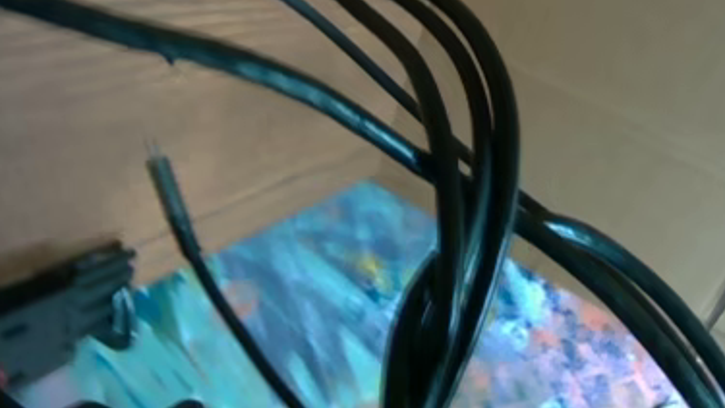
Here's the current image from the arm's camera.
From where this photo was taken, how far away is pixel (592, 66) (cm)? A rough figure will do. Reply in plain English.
Measured from the camera, pixel (592, 66) is 65cm away.

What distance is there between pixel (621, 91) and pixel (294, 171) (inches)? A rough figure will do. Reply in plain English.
The vector from pixel (621, 91) to pixel (294, 171) has a length of 14in.

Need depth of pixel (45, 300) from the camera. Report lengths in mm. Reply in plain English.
The camera sees pixel (45, 300) at a depth of 407mm.

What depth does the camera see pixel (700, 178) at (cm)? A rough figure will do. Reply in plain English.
Looking through the camera, pixel (700, 178) is about 62cm away.

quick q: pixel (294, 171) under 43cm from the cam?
No.

